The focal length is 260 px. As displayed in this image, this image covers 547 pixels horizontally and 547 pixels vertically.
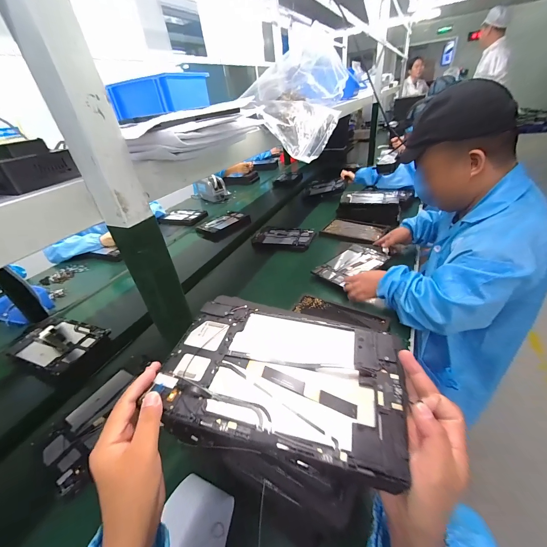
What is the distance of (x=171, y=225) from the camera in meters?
1.39

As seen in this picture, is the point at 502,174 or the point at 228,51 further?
the point at 228,51

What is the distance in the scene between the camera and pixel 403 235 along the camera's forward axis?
35.57 inches

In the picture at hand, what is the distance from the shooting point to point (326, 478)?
238mm

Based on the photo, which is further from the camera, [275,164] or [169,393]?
[275,164]

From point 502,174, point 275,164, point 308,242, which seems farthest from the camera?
point 275,164

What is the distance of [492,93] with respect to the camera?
495 mm

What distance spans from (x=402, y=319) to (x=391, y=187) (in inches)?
33.97

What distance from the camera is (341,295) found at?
0.75m

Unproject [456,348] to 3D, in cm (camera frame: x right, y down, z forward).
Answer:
(46.8, 19.1, 66.6)

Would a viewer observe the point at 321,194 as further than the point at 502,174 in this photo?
Yes

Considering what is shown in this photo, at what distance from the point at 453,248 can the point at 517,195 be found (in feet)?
0.50

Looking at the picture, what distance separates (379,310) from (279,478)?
0.54m

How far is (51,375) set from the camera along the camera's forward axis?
634mm

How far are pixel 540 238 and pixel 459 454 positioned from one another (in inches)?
20.22

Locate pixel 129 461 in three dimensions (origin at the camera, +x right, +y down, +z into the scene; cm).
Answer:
(-11.5, 14.9, 20.7)

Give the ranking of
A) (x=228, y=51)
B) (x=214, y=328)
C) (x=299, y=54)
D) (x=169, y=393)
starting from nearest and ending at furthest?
(x=169, y=393), (x=214, y=328), (x=228, y=51), (x=299, y=54)

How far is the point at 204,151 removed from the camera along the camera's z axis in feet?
1.35

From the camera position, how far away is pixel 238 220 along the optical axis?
4.299 feet

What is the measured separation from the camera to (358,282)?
2.408 ft

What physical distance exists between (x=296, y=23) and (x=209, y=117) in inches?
70.93

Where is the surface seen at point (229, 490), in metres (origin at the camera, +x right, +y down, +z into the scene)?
(-0.067, 0.336, 0.404)

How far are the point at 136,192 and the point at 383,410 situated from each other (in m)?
0.35
